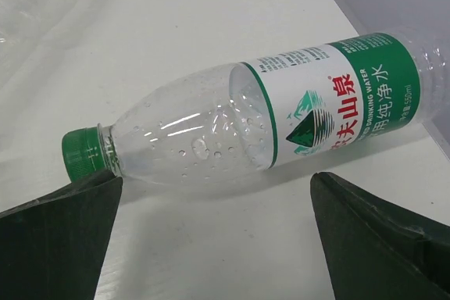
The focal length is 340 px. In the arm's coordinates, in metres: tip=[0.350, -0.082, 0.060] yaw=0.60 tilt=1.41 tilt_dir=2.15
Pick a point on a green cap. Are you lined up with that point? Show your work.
Green cap: at (80, 143)
Going straight down, the gripper lands at: (206, 218)
Gap right in the image ≈ -0.065 m
Gap up in the image ≈ 0.022 m
Image right, in the arm's axes = (cos(yaw), sin(yaw)) = (cos(0.60), sin(0.60)) = (0.825, 0.565)
Image up, in the arm's axes = (-sin(yaw), cos(yaw)) = (-0.565, 0.825)
Move = gap right * image right + gap up * image up = -0.065 * (0.825, 0.565) + 0.022 * (-0.565, 0.825) = (-0.066, -0.019) m
Target = tip + move = (0.350, -0.082) + (-0.066, -0.019) = (0.284, -0.101) m
Length of the move = sqrt((-0.066)^2 + (-0.019)^2) = 0.069 m
Lined up (within 0.02 m)? 0.069 >= 0.02, so no
